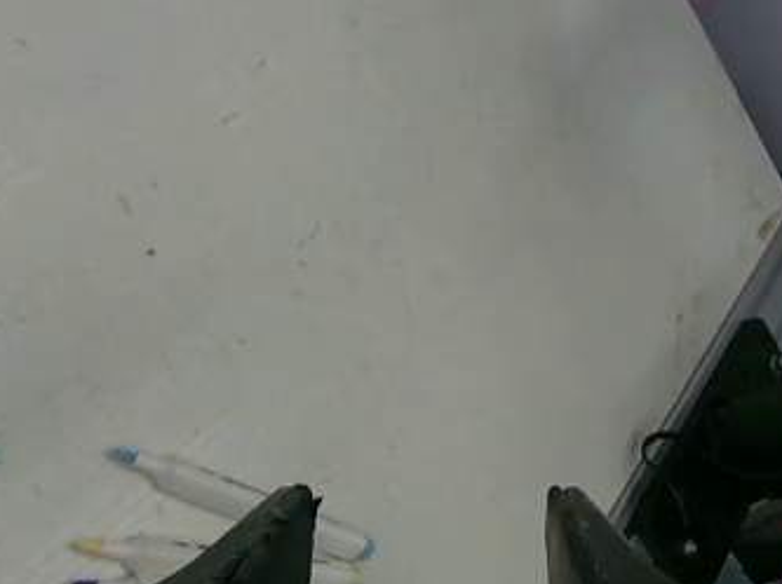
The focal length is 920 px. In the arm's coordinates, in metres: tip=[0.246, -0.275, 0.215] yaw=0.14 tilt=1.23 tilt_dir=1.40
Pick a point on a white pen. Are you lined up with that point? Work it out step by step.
White pen: at (177, 479)
Where the gripper would land if it went straight down: (44, 541)
Error right in the image ≈ 0.042 m
Error up in the image ≈ 0.023 m
Image right, in the arm's axes = (cos(yaw), sin(yaw)) = (cos(0.14), sin(0.14)) = (0.990, 0.140)
Image up, in the arm's axes = (-sin(yaw), cos(yaw)) = (-0.140, 0.990)
Move = error right × image right + error up × image up = 0.042 × (0.990, 0.140) + 0.023 × (-0.140, 0.990) = (0.038, 0.029) m
Target = tip + move = (0.246, -0.275) + (0.038, 0.029) = (0.284, -0.246) m
Length of the move = √(0.038² + 0.029²) = 0.048 m
Lined up (within 0.02 m)? 0.048 ≥ 0.02, so no
